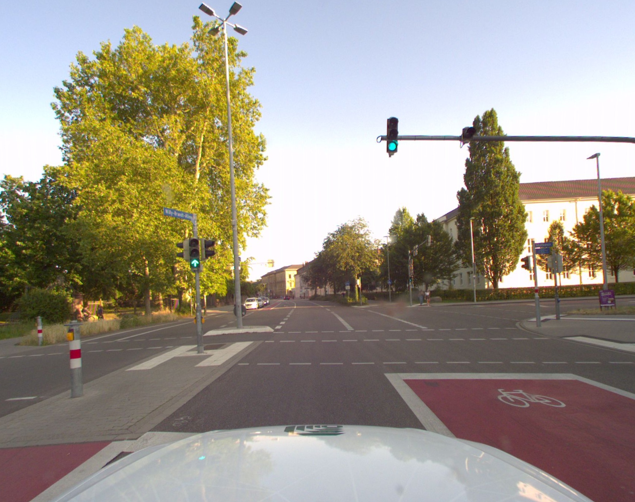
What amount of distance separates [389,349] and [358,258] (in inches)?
1350

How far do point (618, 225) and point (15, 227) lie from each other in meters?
67.3

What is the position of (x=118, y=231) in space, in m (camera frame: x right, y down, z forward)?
(-13.56, -1.27, 24.34)

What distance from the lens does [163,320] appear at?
88.5 feet

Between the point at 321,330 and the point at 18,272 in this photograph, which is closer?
the point at 321,330

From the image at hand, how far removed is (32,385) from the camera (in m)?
6.81

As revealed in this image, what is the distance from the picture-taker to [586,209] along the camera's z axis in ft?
175

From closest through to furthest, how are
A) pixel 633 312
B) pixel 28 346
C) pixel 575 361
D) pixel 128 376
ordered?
pixel 128 376 → pixel 575 361 → pixel 28 346 → pixel 633 312

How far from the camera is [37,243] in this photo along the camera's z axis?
39.0 m

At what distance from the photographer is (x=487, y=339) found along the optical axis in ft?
38.1

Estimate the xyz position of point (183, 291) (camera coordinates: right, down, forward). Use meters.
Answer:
(-14.01, 4.26, 36.88)

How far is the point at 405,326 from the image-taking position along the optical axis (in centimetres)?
1629

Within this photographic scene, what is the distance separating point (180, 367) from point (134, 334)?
471 inches

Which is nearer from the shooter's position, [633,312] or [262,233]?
[633,312]

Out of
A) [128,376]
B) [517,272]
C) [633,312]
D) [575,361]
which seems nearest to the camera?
[128,376]

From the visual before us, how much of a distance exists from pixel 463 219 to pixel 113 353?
40975 mm

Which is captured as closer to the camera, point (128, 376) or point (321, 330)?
point (128, 376)

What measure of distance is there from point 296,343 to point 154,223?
18.6 m

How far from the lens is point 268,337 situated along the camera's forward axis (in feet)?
42.4

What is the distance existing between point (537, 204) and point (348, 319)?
146 ft

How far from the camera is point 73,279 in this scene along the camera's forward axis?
134 ft

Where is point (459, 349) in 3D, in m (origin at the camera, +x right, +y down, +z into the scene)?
(3.85, 2.64, 9.59)

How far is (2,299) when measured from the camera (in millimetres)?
46687
